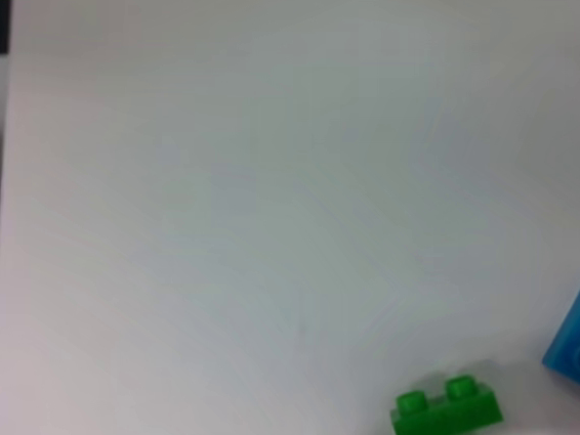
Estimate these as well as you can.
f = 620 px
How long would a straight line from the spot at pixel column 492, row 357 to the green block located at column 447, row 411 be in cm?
2.5 cm
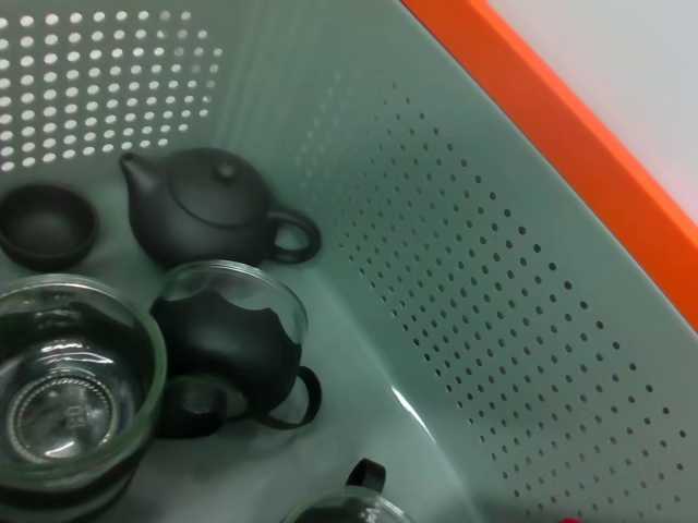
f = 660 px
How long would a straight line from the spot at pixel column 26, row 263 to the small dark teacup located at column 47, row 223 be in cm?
2.3 cm
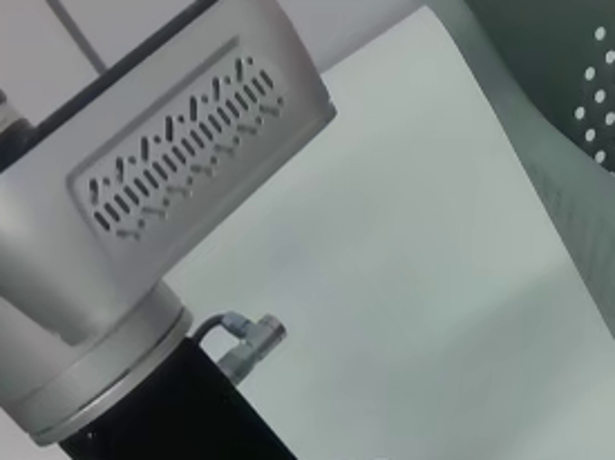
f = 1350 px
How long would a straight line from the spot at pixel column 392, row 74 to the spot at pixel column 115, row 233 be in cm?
49.2 cm
